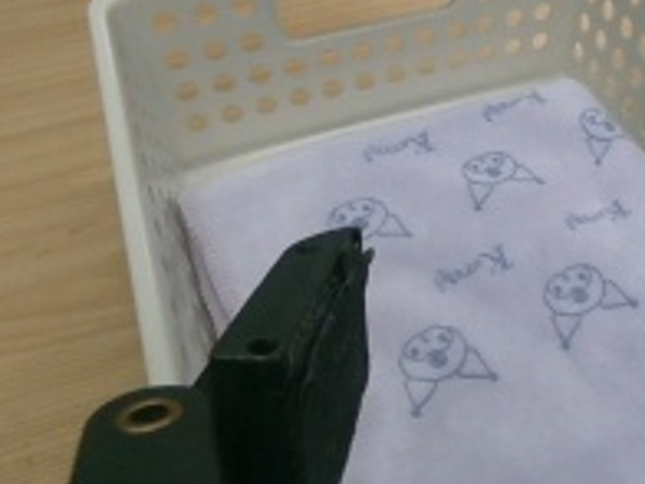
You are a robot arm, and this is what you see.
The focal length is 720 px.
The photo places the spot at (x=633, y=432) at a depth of 8 inches.
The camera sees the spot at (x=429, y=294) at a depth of 9 inches.
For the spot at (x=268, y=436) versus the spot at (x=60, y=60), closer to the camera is the spot at (x=268, y=436).
